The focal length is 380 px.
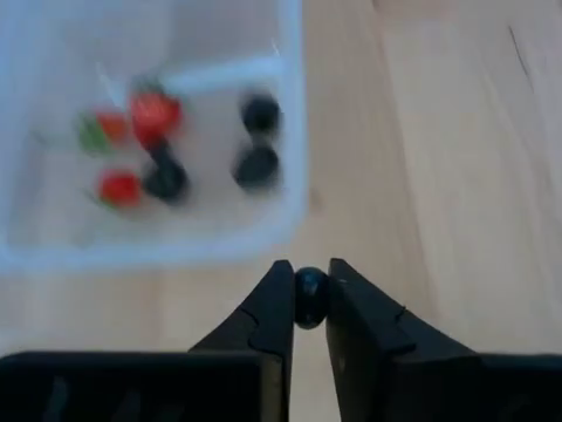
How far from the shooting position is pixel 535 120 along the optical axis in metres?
0.20

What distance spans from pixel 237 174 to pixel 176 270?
0.07 m

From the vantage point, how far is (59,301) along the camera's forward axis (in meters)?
0.23

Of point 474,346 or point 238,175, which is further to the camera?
point 238,175

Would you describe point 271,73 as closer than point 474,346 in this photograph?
No

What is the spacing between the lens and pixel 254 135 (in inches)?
8.73

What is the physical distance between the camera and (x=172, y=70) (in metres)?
0.26

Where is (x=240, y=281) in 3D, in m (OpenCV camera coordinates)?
(-0.022, 0.039, 0.206)

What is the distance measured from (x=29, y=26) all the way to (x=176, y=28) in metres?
0.09

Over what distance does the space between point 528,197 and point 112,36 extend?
11.00 inches

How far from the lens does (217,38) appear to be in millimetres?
256

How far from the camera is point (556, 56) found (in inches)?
8.10

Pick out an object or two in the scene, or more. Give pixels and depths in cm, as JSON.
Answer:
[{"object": "small dark berry", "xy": [309, 285], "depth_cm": 9.9}]

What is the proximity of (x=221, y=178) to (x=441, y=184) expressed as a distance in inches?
4.81

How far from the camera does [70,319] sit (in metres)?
0.22

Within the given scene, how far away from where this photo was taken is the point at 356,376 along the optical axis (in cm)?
7.6

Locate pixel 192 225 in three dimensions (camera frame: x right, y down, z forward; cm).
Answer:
(-5.2, 0.9, 22.1)

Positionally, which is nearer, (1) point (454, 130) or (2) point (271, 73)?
(1) point (454, 130)
